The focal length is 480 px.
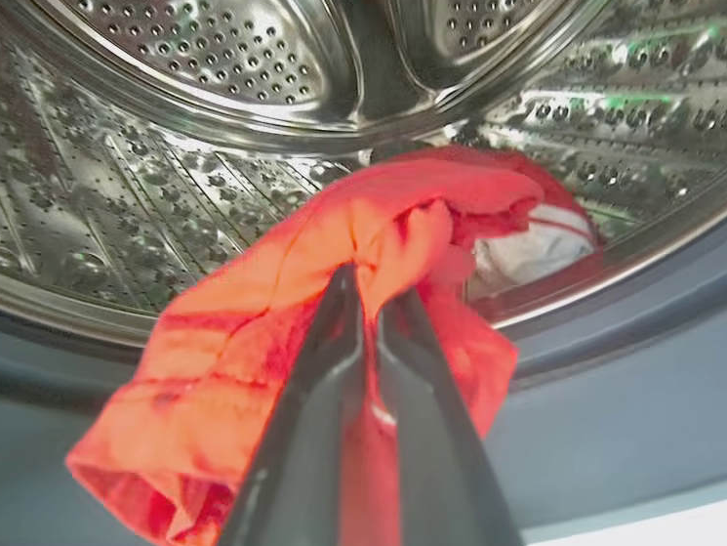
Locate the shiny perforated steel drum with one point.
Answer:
(151, 28)

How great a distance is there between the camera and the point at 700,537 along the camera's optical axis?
0.716 feet

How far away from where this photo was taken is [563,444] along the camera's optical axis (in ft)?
0.66

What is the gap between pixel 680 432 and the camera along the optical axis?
177 mm

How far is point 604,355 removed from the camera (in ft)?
0.70

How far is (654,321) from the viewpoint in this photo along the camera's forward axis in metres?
0.20

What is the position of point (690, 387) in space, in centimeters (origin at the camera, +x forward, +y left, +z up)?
(18.1, -12.6, -4.4)

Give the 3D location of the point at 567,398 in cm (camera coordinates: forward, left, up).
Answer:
(21.1, -9.0, -5.5)

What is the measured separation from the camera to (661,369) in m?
0.19

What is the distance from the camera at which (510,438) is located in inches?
8.38

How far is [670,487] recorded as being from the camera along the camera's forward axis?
0.17m
